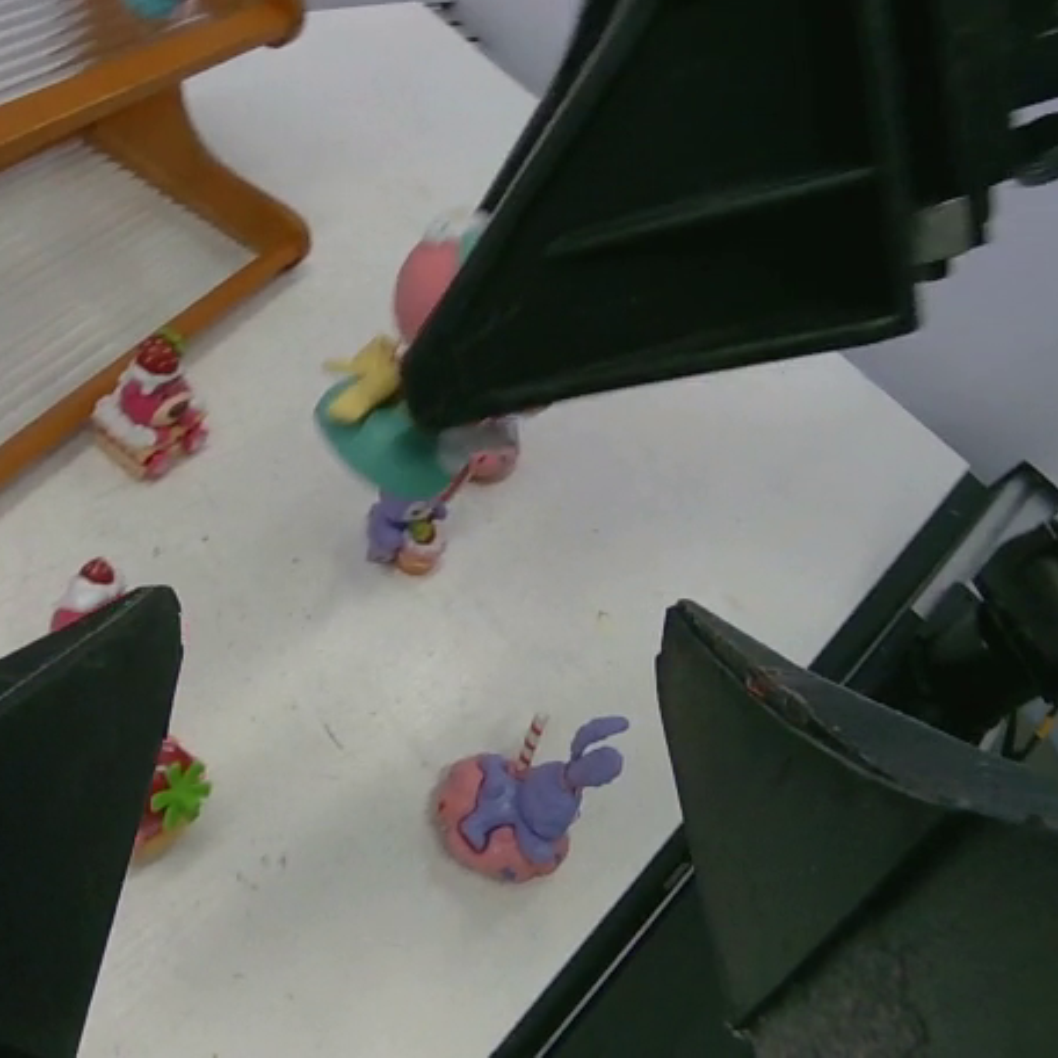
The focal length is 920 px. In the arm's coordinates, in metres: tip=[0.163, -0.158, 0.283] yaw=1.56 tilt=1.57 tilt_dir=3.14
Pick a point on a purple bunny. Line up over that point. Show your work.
Purple bunny: pixel (534, 801)
Where the gripper would land: (194, 978)
Gap right in the picture ≈ 0.126 m
Gap up in the picture ≈ 0.073 m
Picture right, in the arm's axes = (cos(yaw), sin(yaw)) = (cos(1.56), sin(1.56)) = (0.011, 1.000)
Picture up, in the arm's axes = (-sin(yaw), cos(yaw)) = (-1.000, 0.011)
Move = gap right * picture right + gap up * picture up = 0.126 * (0.011, 1.000) + 0.073 * (-1.000, 0.011) = (-0.072, 0.127) m
Target = tip + move = (0.163, -0.158) + (-0.072, 0.127) = (0.091, -0.031) m
Distance to move = sqrt((-0.072)^2 + 0.127^2) = 0.146 m
Lined up to begin with (within 0.02 m)? 0.146 >= 0.02, so no
